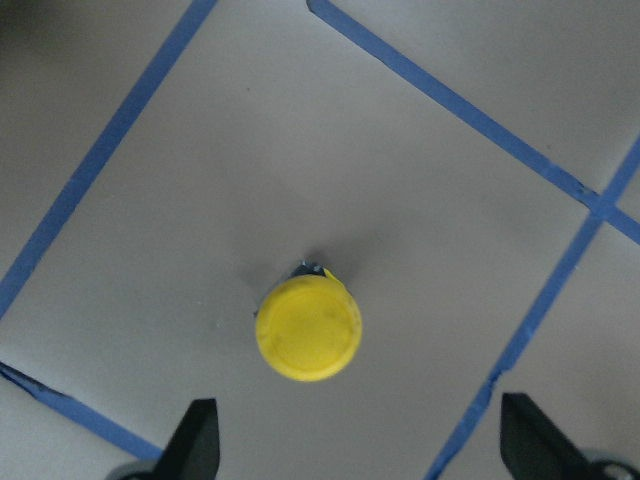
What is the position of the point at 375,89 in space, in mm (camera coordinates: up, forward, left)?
(79, 245, -28)

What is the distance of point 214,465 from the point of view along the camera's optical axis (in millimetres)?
141

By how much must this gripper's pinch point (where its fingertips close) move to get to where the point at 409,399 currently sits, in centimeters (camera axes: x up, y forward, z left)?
(-2.7, 8.8, -3.5)

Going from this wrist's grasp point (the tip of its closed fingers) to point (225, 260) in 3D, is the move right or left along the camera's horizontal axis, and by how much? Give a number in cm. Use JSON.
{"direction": "left", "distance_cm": 6.1}

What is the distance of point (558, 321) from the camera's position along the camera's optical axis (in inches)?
10.08

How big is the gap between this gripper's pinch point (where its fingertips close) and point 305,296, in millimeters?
43

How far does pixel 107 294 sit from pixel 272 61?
0.144m

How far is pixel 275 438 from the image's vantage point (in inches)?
9.49

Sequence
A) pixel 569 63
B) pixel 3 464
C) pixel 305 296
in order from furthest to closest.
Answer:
pixel 569 63 > pixel 3 464 > pixel 305 296

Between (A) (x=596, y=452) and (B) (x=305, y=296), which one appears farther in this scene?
(A) (x=596, y=452)

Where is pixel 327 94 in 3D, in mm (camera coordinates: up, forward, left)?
(76, 242, -3)

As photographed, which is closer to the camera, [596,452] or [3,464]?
[3,464]

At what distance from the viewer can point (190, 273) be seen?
0.236 m

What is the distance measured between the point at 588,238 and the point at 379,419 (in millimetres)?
152

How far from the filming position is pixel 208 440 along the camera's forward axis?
0.440ft

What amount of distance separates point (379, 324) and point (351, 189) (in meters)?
0.073

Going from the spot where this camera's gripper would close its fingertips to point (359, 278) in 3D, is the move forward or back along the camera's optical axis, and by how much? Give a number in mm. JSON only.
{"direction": "forward", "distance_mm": 84}

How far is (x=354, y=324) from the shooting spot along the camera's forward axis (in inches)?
6.91

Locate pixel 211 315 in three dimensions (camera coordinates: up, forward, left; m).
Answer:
(-0.038, 0.237, 0.056)

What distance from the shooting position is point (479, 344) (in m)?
0.252

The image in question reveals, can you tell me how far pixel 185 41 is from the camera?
0.235 meters

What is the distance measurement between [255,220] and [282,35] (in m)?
0.096

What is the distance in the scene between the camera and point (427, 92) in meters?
0.248

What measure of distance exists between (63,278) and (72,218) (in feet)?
0.098

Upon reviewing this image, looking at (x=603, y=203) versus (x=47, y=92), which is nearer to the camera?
(x=47, y=92)

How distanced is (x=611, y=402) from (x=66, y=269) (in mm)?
300

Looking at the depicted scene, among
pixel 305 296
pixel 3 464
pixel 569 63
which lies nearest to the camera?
pixel 305 296
